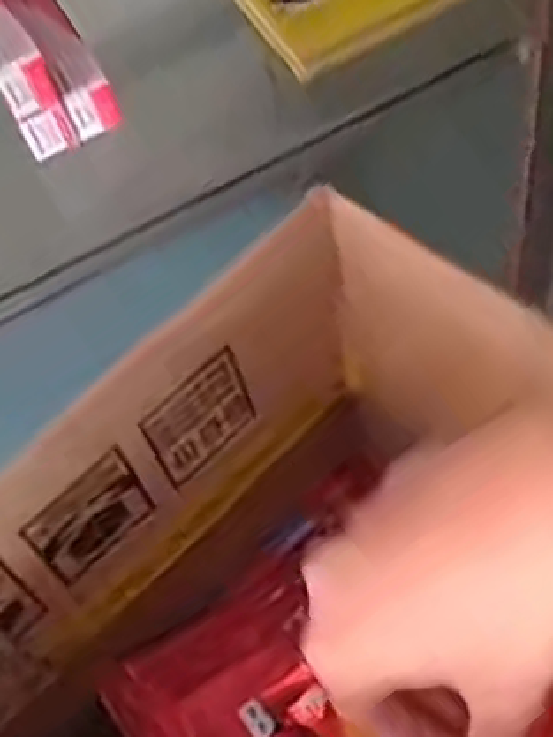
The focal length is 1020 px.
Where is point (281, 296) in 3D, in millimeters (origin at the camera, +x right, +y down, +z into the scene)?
(3, -26, 414)

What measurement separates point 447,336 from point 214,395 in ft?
0.31

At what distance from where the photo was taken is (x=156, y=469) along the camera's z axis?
409 millimetres

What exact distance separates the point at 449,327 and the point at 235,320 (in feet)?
0.27

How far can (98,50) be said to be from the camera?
81.5 cm

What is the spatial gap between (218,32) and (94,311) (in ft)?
0.74

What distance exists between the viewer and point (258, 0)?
663 millimetres

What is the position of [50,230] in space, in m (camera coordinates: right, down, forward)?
(-0.166, -0.097, 0.827)

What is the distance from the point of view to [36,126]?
63.1 cm

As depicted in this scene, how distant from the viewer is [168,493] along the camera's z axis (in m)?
0.42

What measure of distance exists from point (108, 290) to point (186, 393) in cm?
45.7

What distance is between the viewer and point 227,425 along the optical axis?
0.42 meters

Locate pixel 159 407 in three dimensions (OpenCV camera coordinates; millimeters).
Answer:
(-43, 16, 397)

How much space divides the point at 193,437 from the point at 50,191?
45.5 cm

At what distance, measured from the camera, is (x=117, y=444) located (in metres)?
0.39

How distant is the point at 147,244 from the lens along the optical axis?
84.7cm

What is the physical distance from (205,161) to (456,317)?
19.52 inches

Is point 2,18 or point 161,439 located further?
point 2,18

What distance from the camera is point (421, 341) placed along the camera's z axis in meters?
0.40

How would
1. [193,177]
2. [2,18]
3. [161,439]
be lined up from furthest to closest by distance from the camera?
1. [193,177]
2. [2,18]
3. [161,439]

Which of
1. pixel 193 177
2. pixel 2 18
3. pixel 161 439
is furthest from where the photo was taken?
pixel 193 177

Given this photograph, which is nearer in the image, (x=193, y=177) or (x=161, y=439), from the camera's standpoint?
(x=161, y=439)
